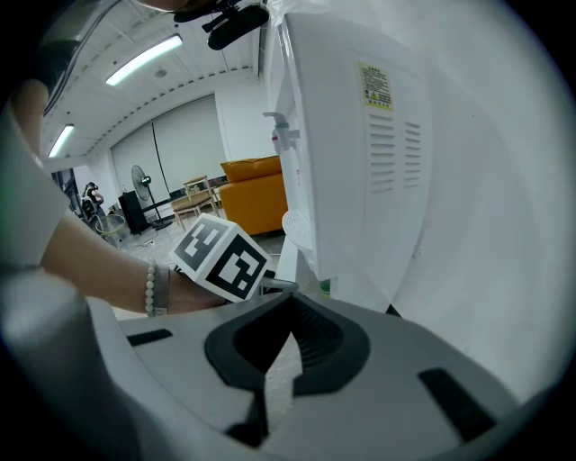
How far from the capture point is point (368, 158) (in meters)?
0.167

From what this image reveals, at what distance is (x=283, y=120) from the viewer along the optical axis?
0.197 meters

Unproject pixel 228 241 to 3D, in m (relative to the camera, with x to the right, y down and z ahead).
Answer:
(-0.061, 0.016, 0.122)

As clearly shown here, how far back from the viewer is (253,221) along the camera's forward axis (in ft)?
3.130

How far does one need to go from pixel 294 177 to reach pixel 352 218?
244 mm

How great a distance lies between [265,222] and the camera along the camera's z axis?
980 millimetres

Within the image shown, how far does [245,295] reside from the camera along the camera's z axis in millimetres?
130

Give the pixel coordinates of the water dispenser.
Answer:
(361,163)

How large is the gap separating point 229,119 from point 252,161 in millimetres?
2516

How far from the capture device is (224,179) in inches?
111.13

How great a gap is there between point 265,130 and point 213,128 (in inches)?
45.51

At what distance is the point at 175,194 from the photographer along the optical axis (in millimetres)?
2680

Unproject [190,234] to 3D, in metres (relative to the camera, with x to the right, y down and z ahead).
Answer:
(-0.111, 0.010, 0.127)

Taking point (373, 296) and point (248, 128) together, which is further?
point (248, 128)

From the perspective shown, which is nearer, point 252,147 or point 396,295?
point 396,295

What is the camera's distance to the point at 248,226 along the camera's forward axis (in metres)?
0.960

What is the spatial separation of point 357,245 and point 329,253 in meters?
0.056

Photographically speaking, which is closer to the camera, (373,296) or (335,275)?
(335,275)
